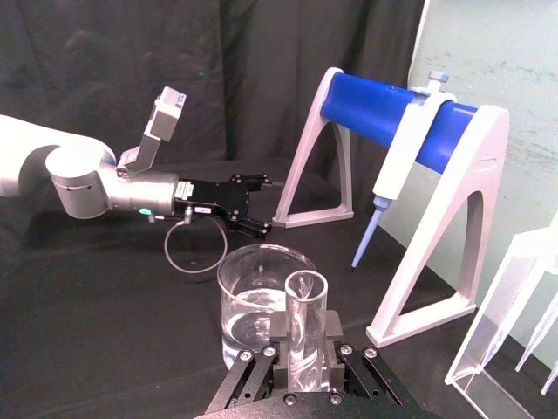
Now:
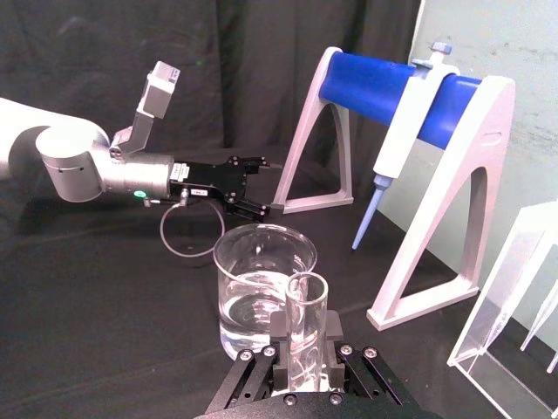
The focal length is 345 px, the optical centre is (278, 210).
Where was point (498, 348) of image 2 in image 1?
[494, 367]
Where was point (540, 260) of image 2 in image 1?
[534, 284]
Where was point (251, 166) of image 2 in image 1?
[253, 183]
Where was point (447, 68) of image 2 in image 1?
[444, 95]
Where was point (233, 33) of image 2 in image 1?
[236, 49]
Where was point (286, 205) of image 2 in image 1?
[287, 220]
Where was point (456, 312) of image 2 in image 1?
[454, 330]
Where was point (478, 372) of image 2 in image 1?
[474, 391]
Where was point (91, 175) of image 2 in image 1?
[97, 192]
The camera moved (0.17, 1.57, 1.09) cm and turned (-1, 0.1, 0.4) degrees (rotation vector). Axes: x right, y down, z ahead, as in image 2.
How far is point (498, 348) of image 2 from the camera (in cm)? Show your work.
In image 1: (494, 367)
Lens distortion: small
With the camera's turn undone = (494, 367) rotated by (1, -0.1, -0.4) degrees = (493, 358)
Shift in y = 358 - 348 = 10 px
Pixels from centre = 358 - 210 = 148 px
Depth = (focal length * move down - pixels from centre * move ahead) / shift = (345 * 1.57 - 148 * 1.09) / 10 = (541.65 - 161.32) / 10 = 380.33 / 10 = 38.0 cm
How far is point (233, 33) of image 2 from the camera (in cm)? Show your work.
In image 1: (236, 49)
Lens distortion: small
With the camera's turn undone = (236, 49) rotated by (1, -0.1, -0.4) degrees = (234, 42)
Shift in y = 42 - 33 = 9 px, too small to triangulate
Depth ~ 78.0 cm
